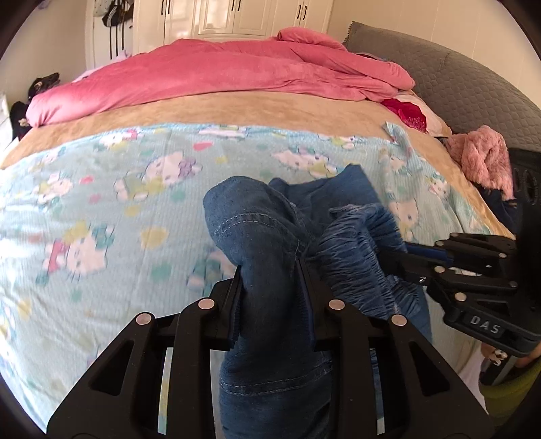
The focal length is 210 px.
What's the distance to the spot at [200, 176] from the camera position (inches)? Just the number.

10.7

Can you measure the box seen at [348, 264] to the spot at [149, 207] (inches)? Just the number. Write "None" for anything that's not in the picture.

None

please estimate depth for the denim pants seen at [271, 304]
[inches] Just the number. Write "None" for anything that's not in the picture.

3.8

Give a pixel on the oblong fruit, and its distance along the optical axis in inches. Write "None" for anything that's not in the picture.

None

